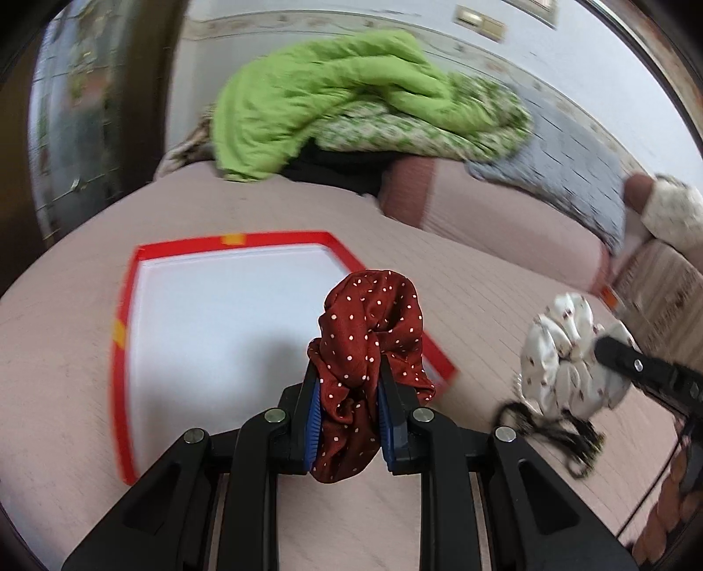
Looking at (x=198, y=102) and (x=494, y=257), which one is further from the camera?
(x=198, y=102)

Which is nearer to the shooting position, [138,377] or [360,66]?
[138,377]

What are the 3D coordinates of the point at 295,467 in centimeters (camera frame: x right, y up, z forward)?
(-1.5, -4.9, 6.4)

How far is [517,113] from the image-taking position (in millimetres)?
465

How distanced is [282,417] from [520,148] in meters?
0.755

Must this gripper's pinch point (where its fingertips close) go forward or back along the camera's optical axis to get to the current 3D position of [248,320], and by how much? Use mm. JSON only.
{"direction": "forward", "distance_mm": 106}

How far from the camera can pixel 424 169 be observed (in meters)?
0.567

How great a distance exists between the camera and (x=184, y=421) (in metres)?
0.147

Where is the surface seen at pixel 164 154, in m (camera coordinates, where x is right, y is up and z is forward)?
(-0.710, 0.538, 0.759)

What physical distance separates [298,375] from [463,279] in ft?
1.119

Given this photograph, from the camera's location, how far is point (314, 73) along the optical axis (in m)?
0.485

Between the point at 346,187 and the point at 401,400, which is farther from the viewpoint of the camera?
the point at 346,187

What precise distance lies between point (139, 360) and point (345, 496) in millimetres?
190

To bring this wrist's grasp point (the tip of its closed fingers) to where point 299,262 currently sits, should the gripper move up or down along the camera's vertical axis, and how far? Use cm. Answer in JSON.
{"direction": "up", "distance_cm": 7.5}

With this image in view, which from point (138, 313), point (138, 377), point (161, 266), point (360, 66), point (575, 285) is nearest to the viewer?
point (138, 377)

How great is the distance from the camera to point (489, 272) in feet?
1.606

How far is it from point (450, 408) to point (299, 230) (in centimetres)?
33.8

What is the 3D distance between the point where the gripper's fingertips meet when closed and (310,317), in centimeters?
13.7

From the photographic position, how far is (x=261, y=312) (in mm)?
250

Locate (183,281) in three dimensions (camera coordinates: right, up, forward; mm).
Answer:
(-179, 14, 253)

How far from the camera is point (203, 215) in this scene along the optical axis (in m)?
0.394

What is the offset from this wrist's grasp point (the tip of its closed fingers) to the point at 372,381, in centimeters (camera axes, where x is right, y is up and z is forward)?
(0.9, 0.1, -3.0)

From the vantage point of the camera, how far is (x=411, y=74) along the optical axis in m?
0.483

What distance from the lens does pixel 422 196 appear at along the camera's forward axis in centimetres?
58.1

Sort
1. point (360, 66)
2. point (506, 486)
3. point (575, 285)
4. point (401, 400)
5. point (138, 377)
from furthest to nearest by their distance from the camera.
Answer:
point (575, 285) > point (360, 66) > point (138, 377) > point (401, 400) > point (506, 486)

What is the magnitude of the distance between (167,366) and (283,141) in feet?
1.750

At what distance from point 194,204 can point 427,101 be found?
1.851 ft
